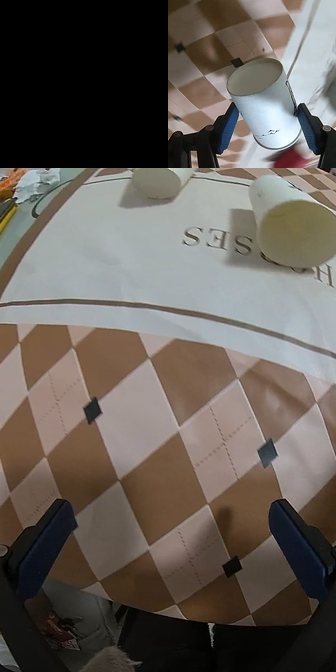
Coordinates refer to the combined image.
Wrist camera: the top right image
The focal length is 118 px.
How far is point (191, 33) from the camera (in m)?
0.117
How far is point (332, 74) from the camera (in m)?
0.224
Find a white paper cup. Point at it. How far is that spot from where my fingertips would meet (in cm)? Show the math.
Where the fingertips would meet: at (268, 107), depth ≈ 12.9 cm
White paper cup: at (267, 105), depth ≈ 9.0 cm
Forward = object depth − fingertip depth = 9.0 − 12.9 = -3.9 cm
Right of the fingertips ≈ -0.2 cm
Down from the fingertips ≈ -1.2 cm
Distance = √(forward² + right² + down²) = √((-3.9)² + (-0.2)² + (-1.2)²) = 4.1 cm
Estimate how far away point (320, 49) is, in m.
0.190
